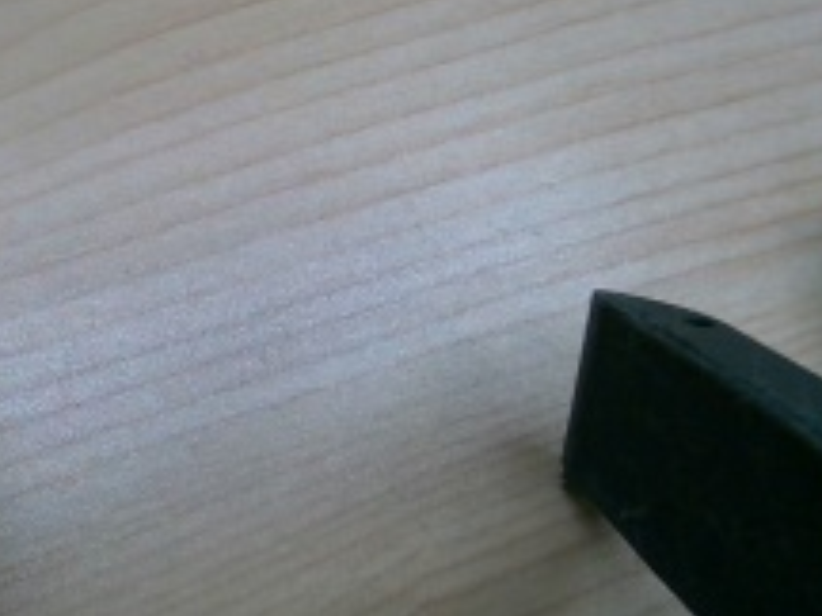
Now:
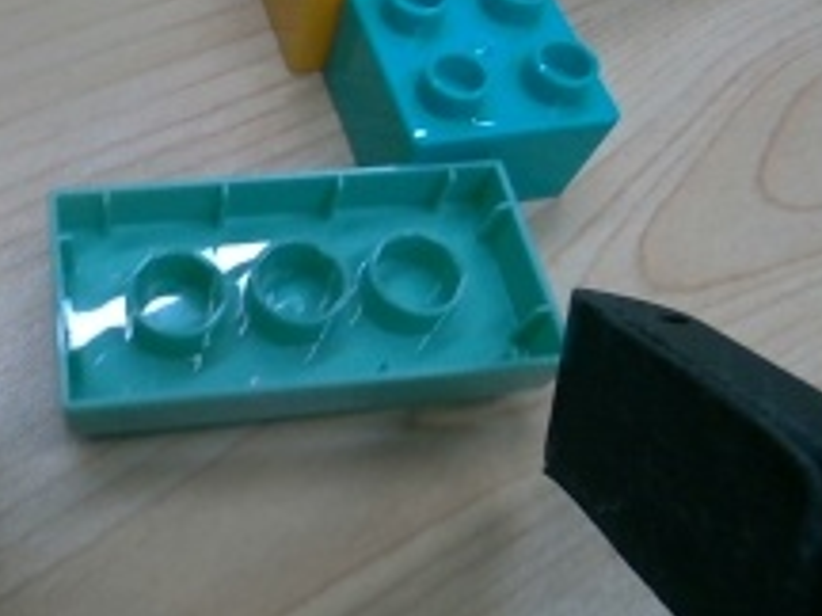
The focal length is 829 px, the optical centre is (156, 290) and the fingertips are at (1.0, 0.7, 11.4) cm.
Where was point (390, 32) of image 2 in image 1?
out of view
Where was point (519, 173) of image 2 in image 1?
out of view
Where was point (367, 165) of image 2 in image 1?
out of view
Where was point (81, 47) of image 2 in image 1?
[804, 32]
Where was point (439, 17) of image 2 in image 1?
out of view
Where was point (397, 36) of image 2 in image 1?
out of view
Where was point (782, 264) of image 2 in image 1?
out of view
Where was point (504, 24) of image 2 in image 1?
out of view
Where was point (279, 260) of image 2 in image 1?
out of view
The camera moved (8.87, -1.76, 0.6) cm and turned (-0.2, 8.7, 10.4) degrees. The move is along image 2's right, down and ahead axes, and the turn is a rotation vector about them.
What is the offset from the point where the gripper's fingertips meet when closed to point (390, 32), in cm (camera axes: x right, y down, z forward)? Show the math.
Same point in image 1: out of view, so can't triangulate
Estimated depth ≈ 12.2 cm
Right of the camera = (x - centre x) * depth / focal length = (390 - 156) * 12.2 / 829 = 3.4 cm
Down from the camera = (y - centre y) * depth / focal length = (32 - 290) * 12.2 / 829 = -3.8 cm
Offset = (right, down, depth) - fingertips = (3.4, -3.8, 12.2) - (1.0, 0.7, 11.4) = (2.4, -4.5, 0.8) cm
Would the fingertips close on that exact spot? no
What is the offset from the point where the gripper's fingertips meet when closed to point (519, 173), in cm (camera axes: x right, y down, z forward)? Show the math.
Same point in image 1: out of view, so can't triangulate
Estimated depth ≈ 12.3 cm
Right of the camera = (x - centre x) * depth / focal length = (519 - 156) * 12.3 / 829 = 5.4 cm
Down from the camera = (y - centre y) * depth / focal length = (173 - 290) * 12.3 / 829 = -1.7 cm
Offset = (right, down, depth) - fingertips = (5.4, -1.7, 12.3) - (1.0, 0.7, 11.4) = (4.4, -2.4, 0.9) cm
Would the fingertips close on that exact spot? no
